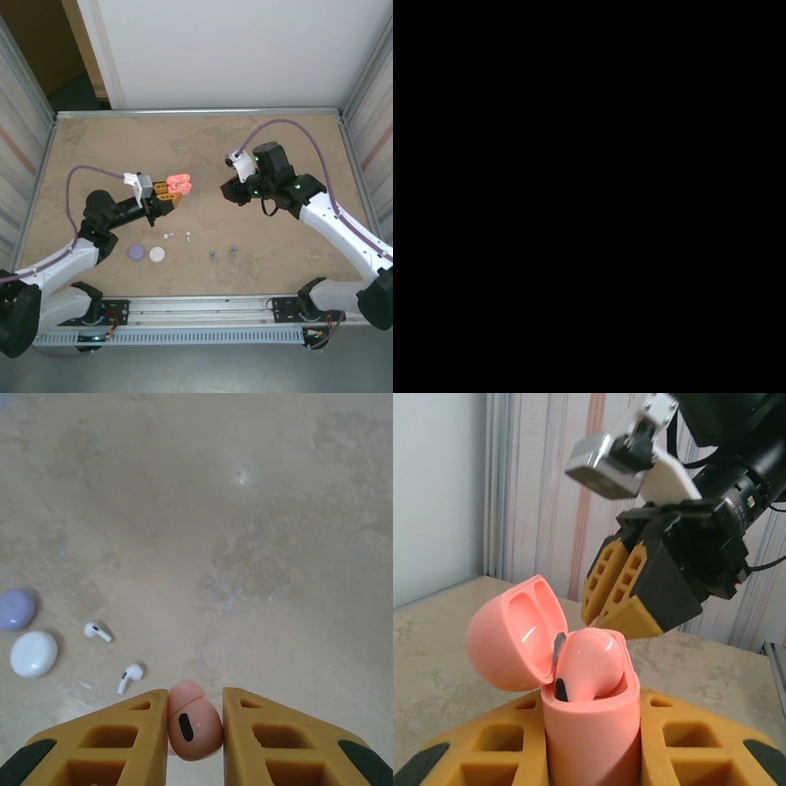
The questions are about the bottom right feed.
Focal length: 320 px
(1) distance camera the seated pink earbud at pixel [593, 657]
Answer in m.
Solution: Roughly 0.074 m.
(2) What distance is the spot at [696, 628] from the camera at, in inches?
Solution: Roughly 30.0 in.
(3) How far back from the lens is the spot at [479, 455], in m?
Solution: Roughly 0.849 m.
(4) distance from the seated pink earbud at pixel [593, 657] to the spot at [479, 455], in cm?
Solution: Roughly 91.0 cm.
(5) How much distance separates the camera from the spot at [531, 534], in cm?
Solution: Roughly 85.2 cm.
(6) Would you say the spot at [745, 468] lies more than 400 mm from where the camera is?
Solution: No.
